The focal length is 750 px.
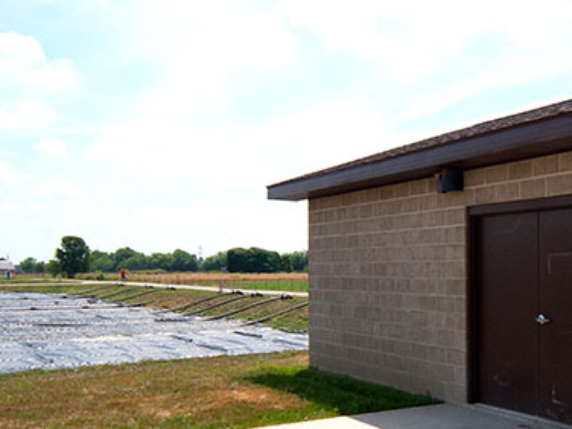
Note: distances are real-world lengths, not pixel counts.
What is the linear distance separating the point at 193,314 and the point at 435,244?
19.1m

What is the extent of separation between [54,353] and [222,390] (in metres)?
7.29

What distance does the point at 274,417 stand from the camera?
27.4 ft

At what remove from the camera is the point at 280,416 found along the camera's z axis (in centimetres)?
842

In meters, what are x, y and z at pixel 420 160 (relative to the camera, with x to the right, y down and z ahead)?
(1.55, -0.62, 8.59)

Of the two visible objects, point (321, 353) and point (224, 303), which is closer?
point (321, 353)

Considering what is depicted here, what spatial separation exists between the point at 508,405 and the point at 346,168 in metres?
3.83

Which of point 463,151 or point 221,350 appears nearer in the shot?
point 463,151

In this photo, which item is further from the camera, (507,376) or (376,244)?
(376,244)

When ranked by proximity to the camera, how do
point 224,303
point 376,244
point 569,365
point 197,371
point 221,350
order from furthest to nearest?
point 224,303 → point 221,350 → point 197,371 → point 376,244 → point 569,365

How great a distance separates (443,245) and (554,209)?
1916mm

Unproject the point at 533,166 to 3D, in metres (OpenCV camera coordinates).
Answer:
(2.56, -0.50, 7.58)

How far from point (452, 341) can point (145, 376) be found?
17.9ft

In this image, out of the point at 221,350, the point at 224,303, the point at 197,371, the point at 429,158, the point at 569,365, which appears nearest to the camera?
the point at 569,365

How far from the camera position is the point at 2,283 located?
6816cm

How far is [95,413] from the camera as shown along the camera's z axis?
9.06m

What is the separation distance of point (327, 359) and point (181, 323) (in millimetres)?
12739

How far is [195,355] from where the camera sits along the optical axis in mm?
15631

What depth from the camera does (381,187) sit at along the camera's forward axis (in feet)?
34.3

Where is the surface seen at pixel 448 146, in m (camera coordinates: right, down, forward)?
(1.76, -0.74, 8.06)

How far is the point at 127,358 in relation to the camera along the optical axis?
609 inches

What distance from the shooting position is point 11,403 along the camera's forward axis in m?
9.90

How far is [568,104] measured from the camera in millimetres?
7826
